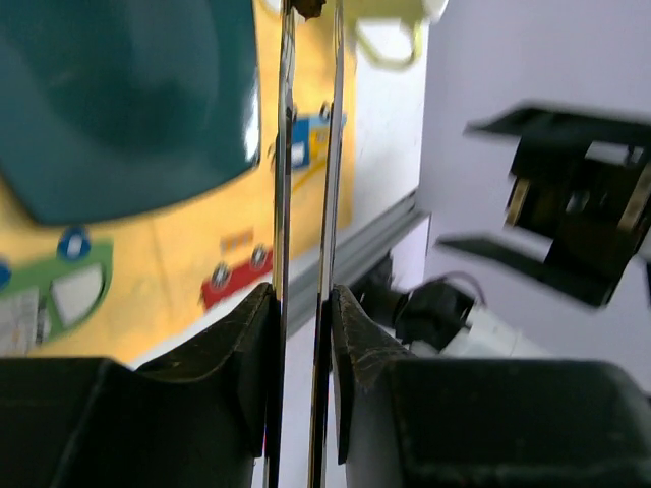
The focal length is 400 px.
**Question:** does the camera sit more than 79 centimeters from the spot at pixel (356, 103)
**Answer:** Nope.

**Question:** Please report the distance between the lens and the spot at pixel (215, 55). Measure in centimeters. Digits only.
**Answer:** 26

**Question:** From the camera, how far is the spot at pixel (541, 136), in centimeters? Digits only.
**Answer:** 26

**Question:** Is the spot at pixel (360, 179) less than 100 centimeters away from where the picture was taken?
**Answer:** Yep.

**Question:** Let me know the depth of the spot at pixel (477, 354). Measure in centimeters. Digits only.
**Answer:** 49

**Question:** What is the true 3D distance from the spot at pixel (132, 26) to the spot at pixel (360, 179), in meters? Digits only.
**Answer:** 0.34

